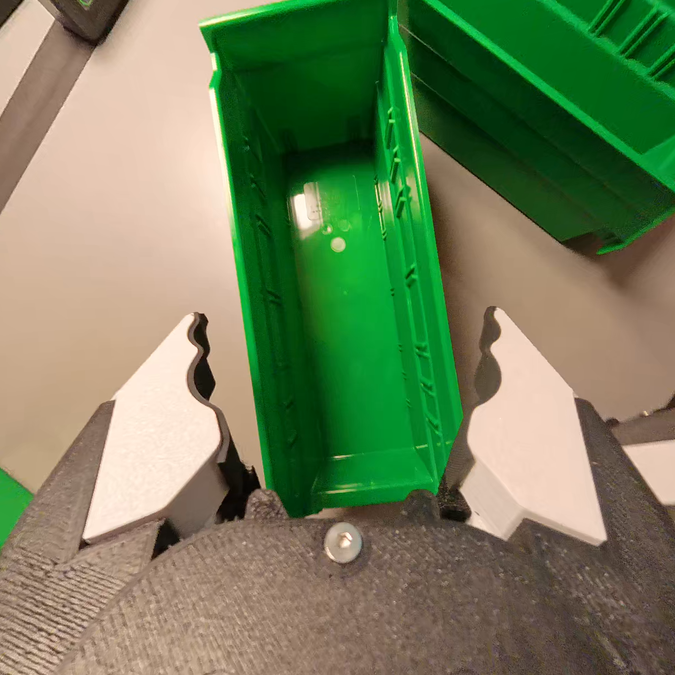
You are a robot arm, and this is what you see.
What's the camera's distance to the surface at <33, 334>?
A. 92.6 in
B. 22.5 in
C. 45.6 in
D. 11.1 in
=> D.
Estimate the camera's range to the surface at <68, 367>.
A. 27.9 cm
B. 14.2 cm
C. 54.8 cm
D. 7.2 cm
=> A.
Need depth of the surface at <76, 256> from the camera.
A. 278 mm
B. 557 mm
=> A.
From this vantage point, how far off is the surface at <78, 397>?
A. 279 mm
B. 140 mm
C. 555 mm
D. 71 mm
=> A.
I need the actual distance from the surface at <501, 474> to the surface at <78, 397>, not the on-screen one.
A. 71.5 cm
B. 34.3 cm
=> B.
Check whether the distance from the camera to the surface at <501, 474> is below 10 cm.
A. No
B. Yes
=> B.
